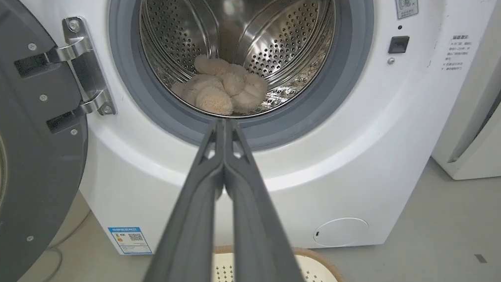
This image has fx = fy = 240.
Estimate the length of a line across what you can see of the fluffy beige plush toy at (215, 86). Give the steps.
True span ≈ 18.0 cm
Opposite edges: (191, 78), (262, 101)
Span in pixels = √((262 − 191)² + (101 − 78)²) = 75 px
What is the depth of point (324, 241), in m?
0.522
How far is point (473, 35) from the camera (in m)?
0.281
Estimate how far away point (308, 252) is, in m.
0.412
